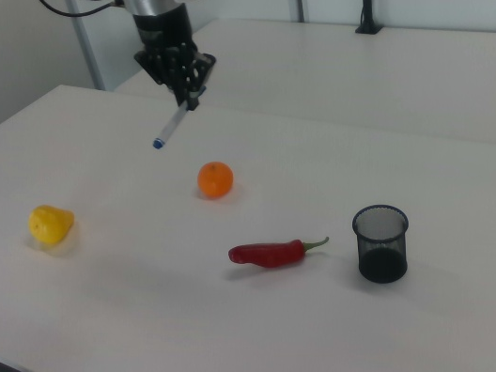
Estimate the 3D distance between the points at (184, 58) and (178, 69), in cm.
2.1
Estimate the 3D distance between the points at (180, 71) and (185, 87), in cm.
3.4
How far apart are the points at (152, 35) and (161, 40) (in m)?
0.013
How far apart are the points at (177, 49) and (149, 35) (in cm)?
4.8
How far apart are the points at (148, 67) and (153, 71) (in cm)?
1.0
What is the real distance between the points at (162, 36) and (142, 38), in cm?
3.7
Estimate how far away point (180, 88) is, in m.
0.891
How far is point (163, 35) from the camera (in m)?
0.782
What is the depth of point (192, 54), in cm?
81.8
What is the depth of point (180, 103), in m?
0.899
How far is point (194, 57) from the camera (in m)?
0.825
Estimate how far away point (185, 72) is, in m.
0.854
